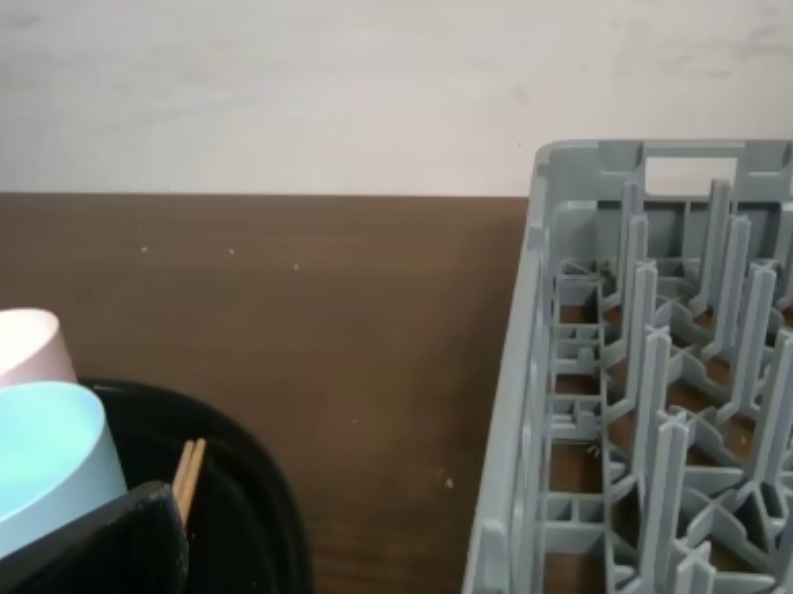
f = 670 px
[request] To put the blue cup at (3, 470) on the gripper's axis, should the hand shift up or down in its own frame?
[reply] It's down.
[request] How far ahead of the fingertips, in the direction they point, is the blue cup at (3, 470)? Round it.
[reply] The blue cup at (3, 470): 5 in.
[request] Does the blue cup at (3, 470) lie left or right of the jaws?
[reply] Should be left.
